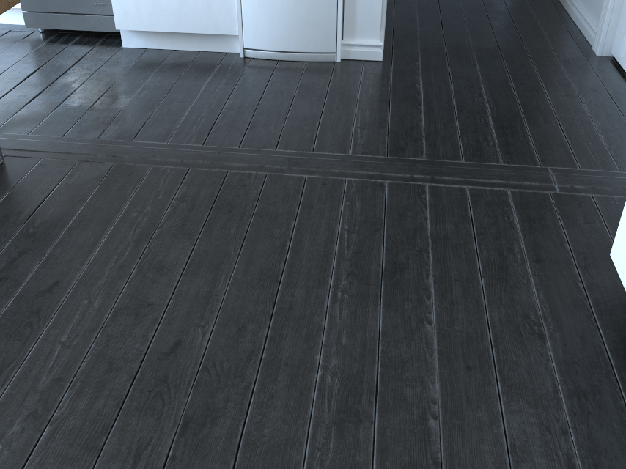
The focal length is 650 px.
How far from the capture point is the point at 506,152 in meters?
2.98

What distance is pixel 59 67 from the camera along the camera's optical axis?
3.78 m

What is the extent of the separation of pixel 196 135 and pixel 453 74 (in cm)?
159

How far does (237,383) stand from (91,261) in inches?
31.1

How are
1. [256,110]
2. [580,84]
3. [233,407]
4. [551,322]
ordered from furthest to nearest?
1. [580,84]
2. [256,110]
3. [551,322]
4. [233,407]

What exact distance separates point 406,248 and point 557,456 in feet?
2.94

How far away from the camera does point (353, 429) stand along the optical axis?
1.79 metres

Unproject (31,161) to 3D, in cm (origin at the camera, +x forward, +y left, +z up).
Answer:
(290, 127, 33)

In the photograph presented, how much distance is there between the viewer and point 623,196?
2.68 m

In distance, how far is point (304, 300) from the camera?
86.0 inches

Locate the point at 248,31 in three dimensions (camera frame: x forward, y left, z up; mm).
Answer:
(3803, 390, 1229)

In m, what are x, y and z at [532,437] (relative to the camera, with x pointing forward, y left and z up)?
(1.77, -0.58, -0.53)

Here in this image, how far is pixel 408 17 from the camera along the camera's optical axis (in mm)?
4549

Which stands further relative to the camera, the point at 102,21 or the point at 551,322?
the point at 102,21

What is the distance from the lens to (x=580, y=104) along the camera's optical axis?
134 inches

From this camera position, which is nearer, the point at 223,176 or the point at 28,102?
the point at 223,176

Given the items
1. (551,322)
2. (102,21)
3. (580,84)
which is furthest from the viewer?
(102,21)

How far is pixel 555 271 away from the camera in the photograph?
7.56 ft

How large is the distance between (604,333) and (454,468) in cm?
72

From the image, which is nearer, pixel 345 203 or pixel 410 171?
pixel 345 203

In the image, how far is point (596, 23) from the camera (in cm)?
407

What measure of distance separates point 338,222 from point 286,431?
3.13 ft

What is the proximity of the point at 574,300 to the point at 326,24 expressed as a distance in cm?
226
